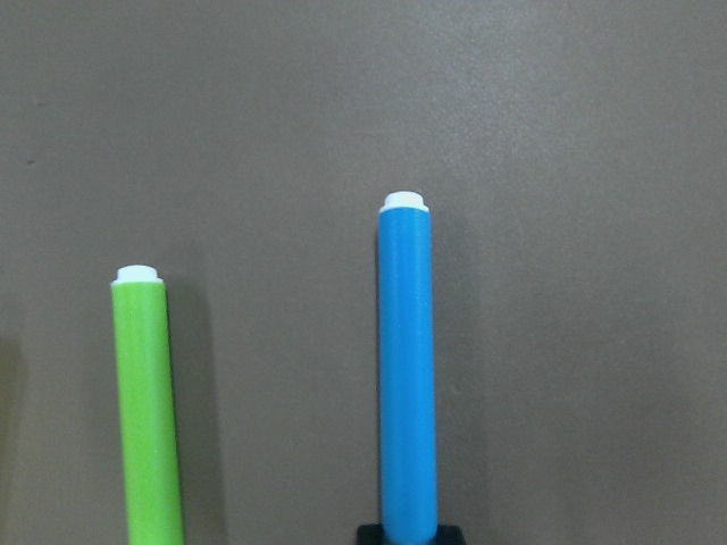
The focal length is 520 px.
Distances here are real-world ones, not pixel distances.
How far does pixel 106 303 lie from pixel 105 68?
0.283 feet

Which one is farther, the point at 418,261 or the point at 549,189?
the point at 549,189

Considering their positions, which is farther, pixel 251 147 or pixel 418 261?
pixel 251 147

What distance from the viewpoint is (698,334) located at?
0.533 ft

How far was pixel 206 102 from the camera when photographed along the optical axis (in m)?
0.185

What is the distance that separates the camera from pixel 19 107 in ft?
0.627

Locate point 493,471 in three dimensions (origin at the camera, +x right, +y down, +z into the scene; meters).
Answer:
(0.040, 0.062, 0.161)

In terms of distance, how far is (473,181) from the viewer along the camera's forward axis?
17.4 centimetres

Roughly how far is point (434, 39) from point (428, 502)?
0.149 meters

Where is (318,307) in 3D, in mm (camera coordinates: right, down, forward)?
(-15, 12, 173)

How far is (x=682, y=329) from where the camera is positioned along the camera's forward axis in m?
0.163

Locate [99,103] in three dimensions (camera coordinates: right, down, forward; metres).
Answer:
(-0.095, -0.060, 0.189)

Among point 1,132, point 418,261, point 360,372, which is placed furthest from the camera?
point 1,132

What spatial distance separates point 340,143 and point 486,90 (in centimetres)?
5.3

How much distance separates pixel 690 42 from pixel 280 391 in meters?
0.180

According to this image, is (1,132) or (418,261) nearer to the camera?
(418,261)

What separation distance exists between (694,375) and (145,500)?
0.555ft

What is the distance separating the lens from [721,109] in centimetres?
17.2

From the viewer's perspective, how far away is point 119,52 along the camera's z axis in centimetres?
19.1

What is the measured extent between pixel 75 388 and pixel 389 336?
0.109m

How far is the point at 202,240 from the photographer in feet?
0.586

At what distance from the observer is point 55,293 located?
18.0 cm

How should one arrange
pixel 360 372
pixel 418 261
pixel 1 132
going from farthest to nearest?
pixel 1 132
pixel 360 372
pixel 418 261
